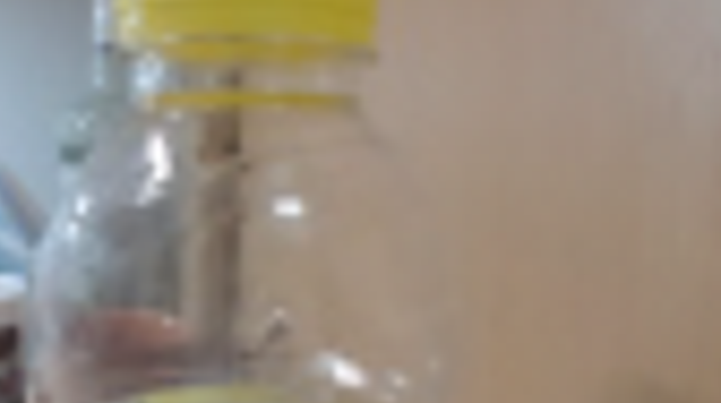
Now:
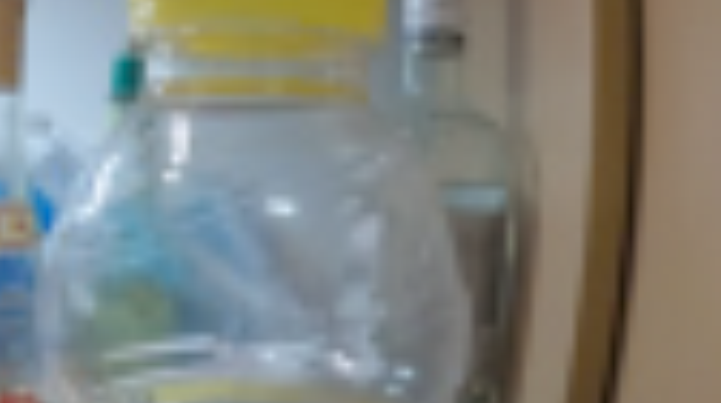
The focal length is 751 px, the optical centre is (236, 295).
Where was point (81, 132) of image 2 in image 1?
out of view
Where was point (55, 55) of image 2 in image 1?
out of view
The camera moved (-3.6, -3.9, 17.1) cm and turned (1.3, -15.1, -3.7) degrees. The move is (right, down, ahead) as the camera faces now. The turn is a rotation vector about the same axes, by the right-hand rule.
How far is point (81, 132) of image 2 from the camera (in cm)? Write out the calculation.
Same point in image 1: out of view, so can't triangulate
Depth ≈ 63.0 cm
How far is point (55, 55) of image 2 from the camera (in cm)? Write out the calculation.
Same point in image 1: out of view, so can't triangulate
Depth ≈ 62.2 cm
